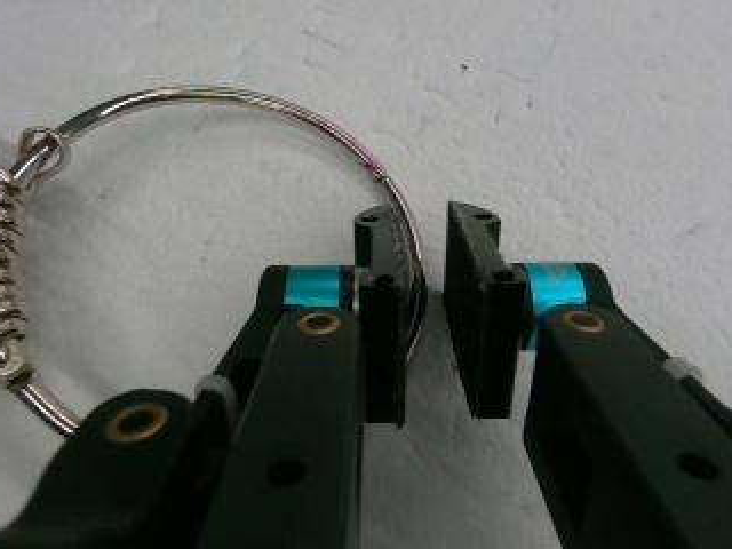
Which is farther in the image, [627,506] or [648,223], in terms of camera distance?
[648,223]

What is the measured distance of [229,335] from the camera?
10.5 centimetres

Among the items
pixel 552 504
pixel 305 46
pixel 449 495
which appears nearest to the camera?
pixel 552 504

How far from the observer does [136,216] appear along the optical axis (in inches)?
4.58

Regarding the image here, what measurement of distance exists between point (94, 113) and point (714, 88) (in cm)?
16.1

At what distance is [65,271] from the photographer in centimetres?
11.1

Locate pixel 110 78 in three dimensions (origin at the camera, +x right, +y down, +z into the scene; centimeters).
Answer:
(-6.8, -5.2, 13.3)

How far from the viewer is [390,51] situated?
0.14 meters

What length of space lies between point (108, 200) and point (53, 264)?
0.73 inches

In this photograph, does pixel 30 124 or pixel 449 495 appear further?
pixel 30 124

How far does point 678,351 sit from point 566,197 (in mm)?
42

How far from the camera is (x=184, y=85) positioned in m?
0.13

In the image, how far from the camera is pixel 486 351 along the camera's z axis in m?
0.08

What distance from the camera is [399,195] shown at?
11.6 cm

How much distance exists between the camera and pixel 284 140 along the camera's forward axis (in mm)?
125

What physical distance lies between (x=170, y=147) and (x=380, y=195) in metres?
0.05

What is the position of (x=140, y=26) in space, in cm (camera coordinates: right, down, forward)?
(-6.3, -7.0, 14.1)

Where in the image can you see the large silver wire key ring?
(241, 108)
